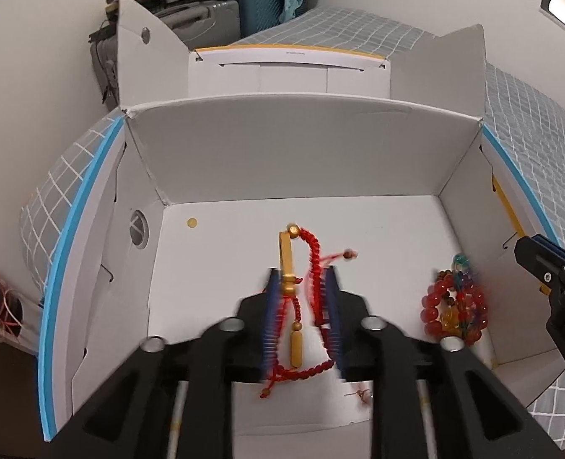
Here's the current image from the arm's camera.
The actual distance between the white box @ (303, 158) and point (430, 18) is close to 109 centimetres.
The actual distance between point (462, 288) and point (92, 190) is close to 31 centimetres.
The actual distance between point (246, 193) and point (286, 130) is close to 8 centimetres.
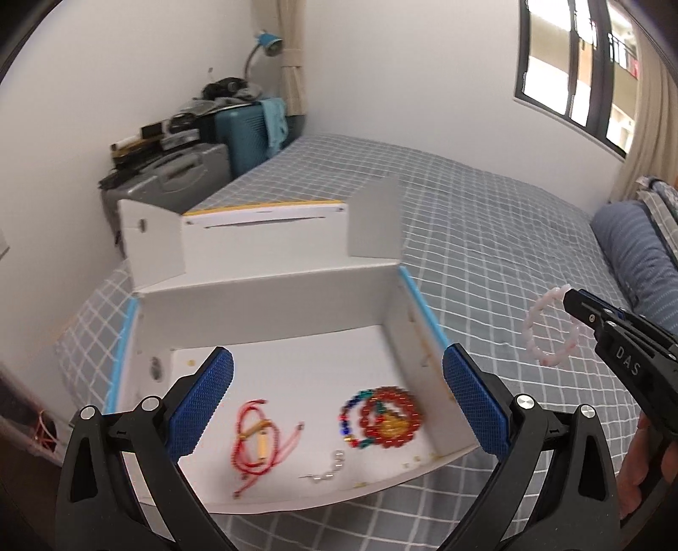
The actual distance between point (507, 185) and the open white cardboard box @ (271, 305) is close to 109 centimetres.
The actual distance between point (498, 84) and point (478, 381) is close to 126 centimetres.
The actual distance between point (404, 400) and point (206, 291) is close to 27 centimetres.
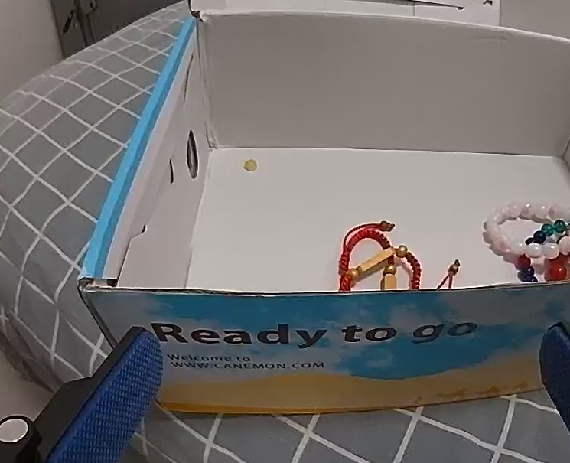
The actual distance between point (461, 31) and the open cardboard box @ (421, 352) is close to 25 centimetres.
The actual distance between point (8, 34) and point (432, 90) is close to 84 centimetres.
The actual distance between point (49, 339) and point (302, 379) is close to 21 centimetres.
